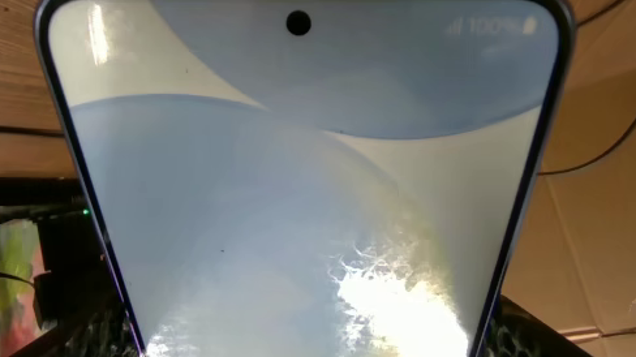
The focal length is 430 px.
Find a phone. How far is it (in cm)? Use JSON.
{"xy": [306, 116], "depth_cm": 6.7}
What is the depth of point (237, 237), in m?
0.079
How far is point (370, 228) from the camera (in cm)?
7.7
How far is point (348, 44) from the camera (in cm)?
6.1
